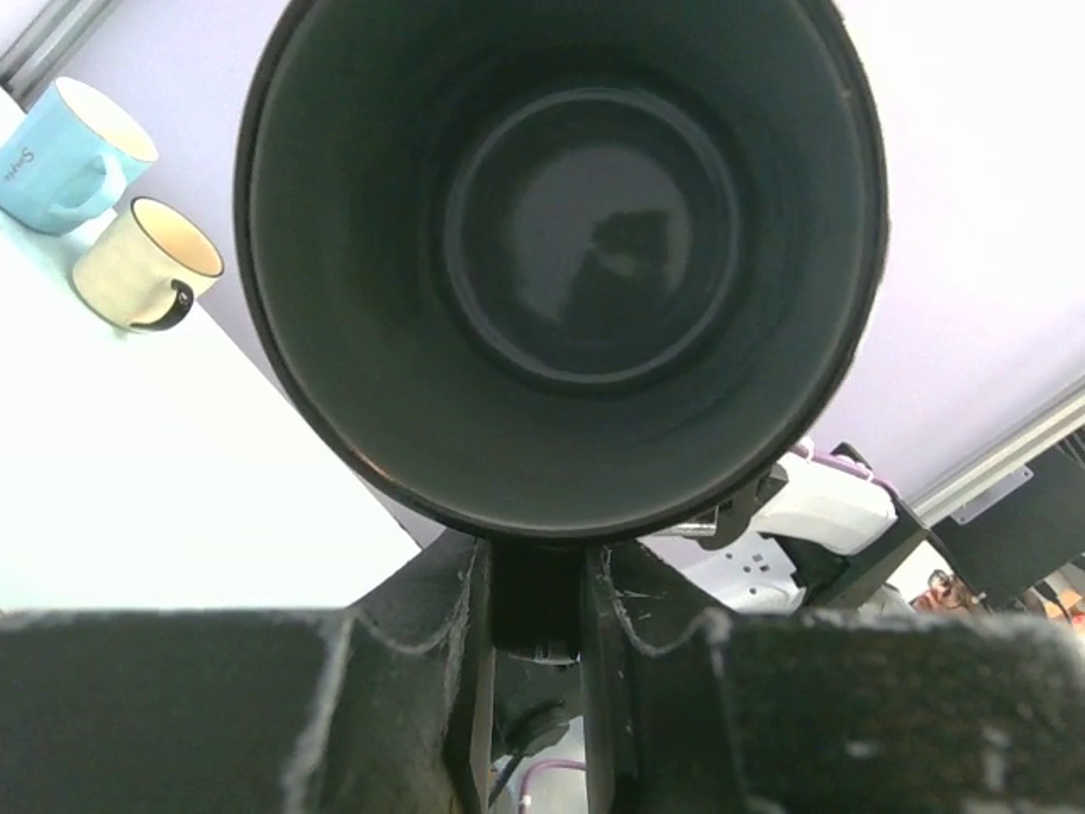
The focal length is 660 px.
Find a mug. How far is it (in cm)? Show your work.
Pixel: (77, 151)
Edge pixels: (22, 222), (116, 105)
Span in pixels = √((116 - 22)² + (222 - 105)²) = 150 px
True span ≈ 12.9 cm
Depth = focal length × true span / span in pixels = 660 × 12.9 / 150 = 56.8 cm
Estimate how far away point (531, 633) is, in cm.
11.4
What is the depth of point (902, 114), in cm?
70.7
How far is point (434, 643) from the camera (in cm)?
6.1
